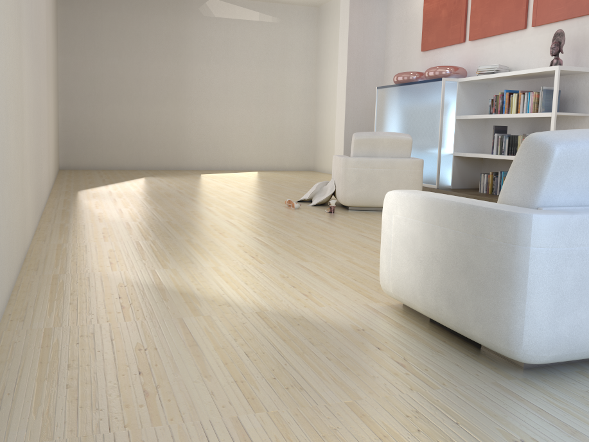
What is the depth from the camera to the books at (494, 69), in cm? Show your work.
Edge pixels: (477, 69), (509, 70)
Real size across the view ≈ 38.7 cm
Size in the image = sqrt((509 - 477)^2 + (70 - 69)^2) = 32 px
Focal length ≈ 570 px
Depth = focal length * real size / size in the image = 570 * 38.7 / 32 = 689.3 cm
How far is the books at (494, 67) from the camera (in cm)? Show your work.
Edge pixels: (478, 67), (508, 67)
Real size across the view ≈ 37.0 cm
Size in the image = 508 - 478 = 30 px
Depth = focal length * real size / size in the image = 570 * 37.0 / 30 = 703.0 cm
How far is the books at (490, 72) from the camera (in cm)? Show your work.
Edge pixels: (476, 72), (508, 71)
Real size across the view ≈ 38.5 cm
Size in the image = sqrt((508 - 476)^2 + (72 - 71)^2) = 32 px
Depth = focal length * real size / size in the image = 570 * 38.5 / 32 = 685.8 cm
